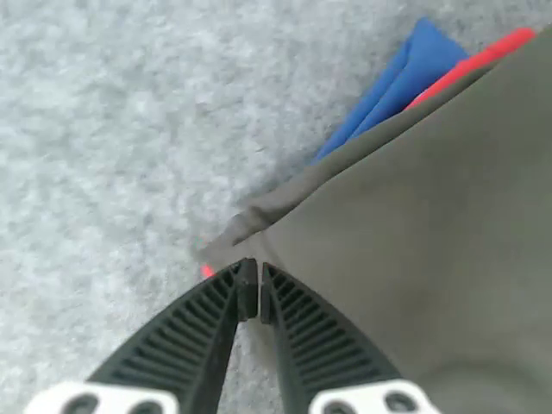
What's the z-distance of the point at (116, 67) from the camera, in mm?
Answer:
191
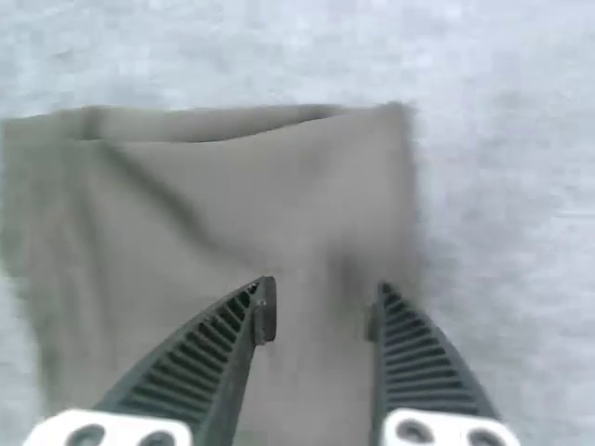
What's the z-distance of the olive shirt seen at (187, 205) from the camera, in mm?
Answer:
193
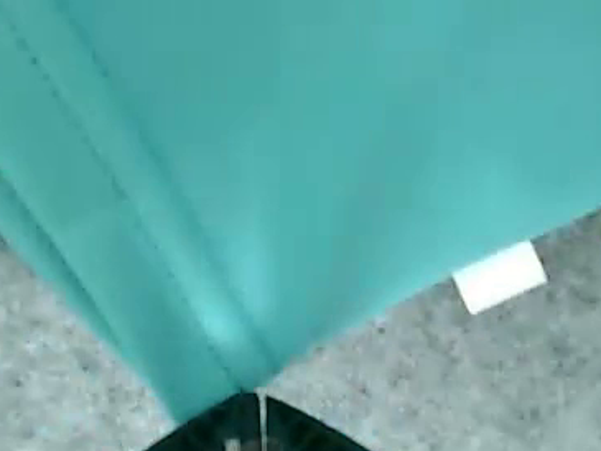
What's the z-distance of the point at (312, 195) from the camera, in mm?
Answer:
152
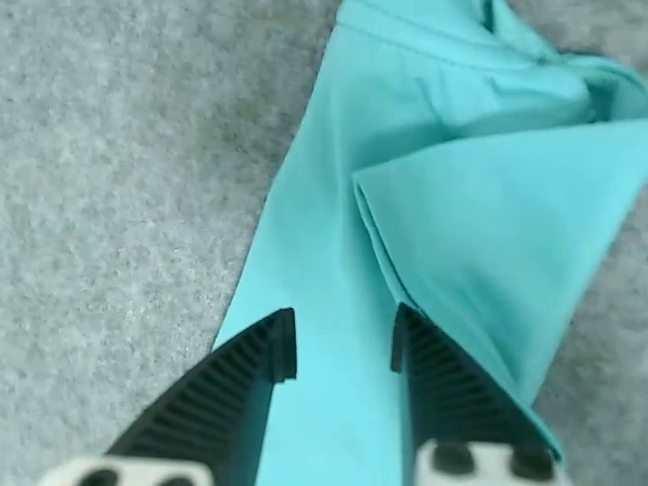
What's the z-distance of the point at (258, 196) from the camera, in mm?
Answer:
167
